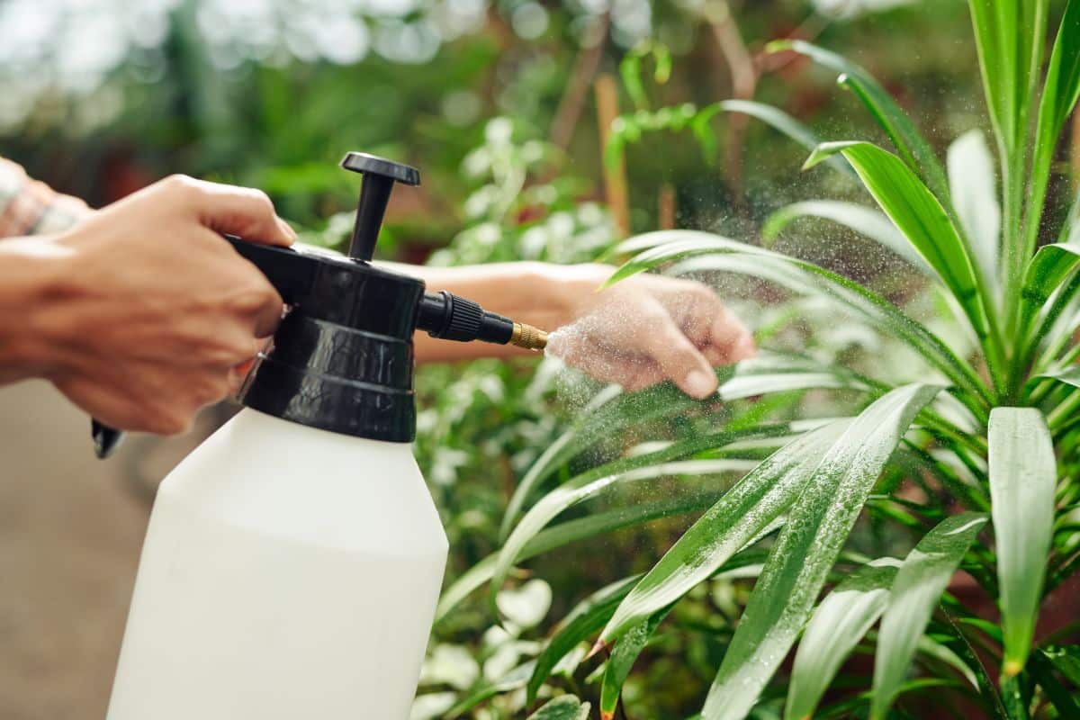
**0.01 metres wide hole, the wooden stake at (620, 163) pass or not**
nope

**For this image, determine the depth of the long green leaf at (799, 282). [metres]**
In camera coordinates, the long green leaf at (799, 282) has a depth of 0.906 metres.

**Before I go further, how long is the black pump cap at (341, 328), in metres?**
Lengthwise, the black pump cap at (341, 328) comes in at around 0.152 metres.

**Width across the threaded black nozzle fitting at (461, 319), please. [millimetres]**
The estimated width of the threaded black nozzle fitting at (461, 319) is 25 millimetres.

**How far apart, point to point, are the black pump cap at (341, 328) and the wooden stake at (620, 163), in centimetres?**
The direct distance between the black pump cap at (341, 328) and the wooden stake at (620, 163) works out to 96.0 centimetres.

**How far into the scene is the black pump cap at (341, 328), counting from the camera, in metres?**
The black pump cap at (341, 328) appears at a camera distance of 0.707 metres.

